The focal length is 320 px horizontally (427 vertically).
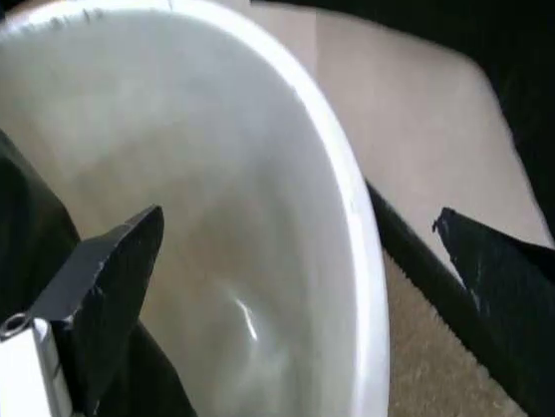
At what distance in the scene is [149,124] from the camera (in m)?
0.220

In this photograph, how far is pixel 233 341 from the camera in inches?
11.22

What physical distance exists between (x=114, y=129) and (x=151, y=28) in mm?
65

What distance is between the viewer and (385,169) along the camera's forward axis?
1.120ft

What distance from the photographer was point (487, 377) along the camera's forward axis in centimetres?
33.5

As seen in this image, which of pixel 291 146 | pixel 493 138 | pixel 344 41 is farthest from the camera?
pixel 344 41

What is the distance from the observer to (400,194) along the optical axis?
0.340 meters

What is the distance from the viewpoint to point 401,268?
38.7cm

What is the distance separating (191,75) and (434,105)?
0.187m

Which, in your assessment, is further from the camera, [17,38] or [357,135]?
[357,135]

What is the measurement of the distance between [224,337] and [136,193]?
121mm

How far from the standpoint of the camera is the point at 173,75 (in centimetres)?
19.8

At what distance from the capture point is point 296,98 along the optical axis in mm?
148

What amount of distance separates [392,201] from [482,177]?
0.110 m

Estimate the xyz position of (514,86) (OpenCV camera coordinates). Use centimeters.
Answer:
(13.1, -5.1, 18.2)

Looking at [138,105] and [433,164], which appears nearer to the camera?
[138,105]

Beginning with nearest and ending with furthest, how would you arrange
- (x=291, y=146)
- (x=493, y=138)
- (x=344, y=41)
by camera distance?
(x=291, y=146), (x=493, y=138), (x=344, y=41)

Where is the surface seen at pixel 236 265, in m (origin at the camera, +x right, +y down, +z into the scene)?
(-0.036, 0.037, 0.275)

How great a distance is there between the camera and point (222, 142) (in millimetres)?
214

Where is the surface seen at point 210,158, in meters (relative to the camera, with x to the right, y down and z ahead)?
(-0.048, -0.027, 0.226)

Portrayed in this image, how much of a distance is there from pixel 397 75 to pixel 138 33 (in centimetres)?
20.2

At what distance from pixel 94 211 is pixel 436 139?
0.278m

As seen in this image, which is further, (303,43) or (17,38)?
(303,43)
